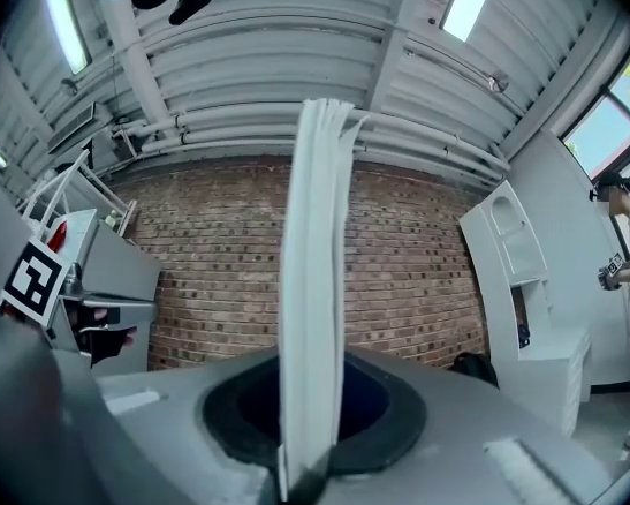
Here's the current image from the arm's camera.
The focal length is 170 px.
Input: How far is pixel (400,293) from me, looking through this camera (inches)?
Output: About 40.0 in
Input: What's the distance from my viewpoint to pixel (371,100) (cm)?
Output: About 108.5 cm
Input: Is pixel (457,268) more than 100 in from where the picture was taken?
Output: No
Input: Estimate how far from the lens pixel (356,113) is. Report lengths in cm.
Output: About 104.3 cm
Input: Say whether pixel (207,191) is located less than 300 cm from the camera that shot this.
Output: Yes
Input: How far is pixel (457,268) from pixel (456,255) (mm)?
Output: About 110 mm
